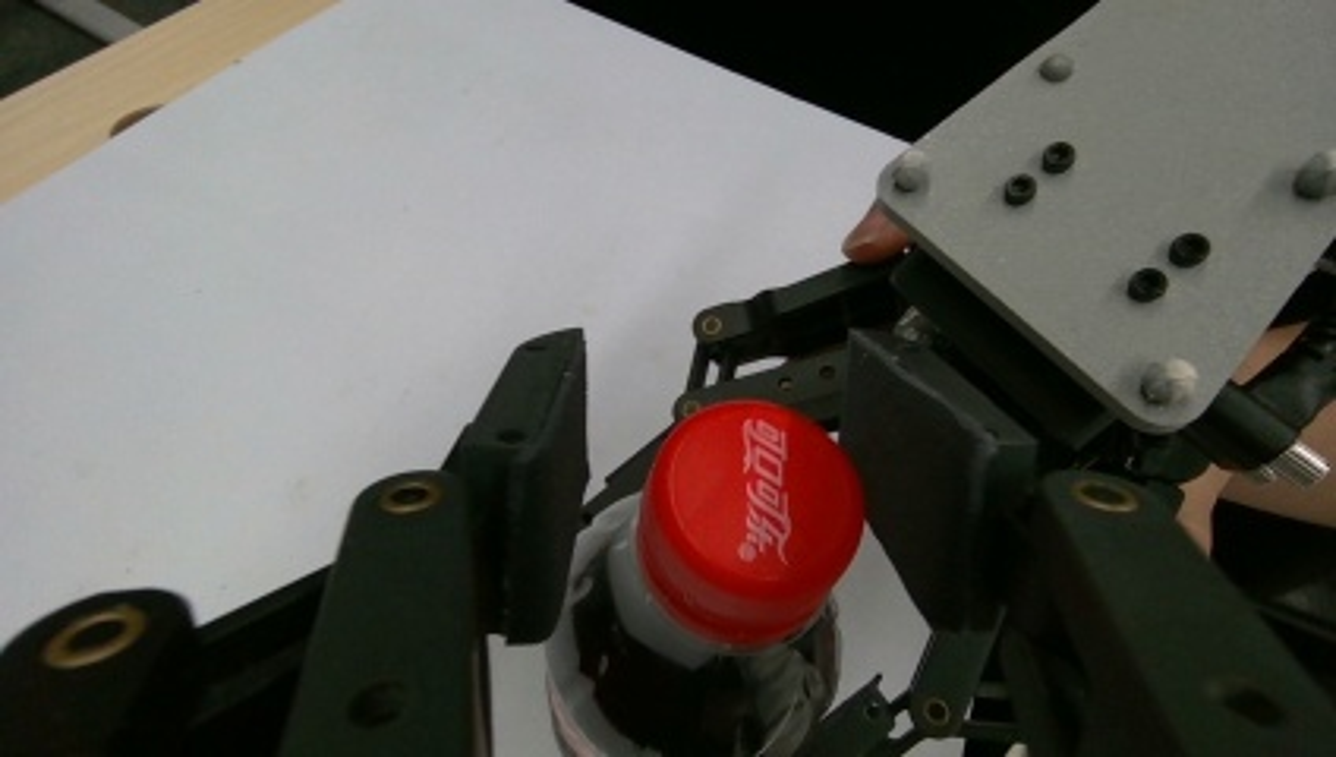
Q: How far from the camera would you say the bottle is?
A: Roughly 10 cm
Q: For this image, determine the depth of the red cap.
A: Roughly 9 cm
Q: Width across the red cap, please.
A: Roughly 3 cm
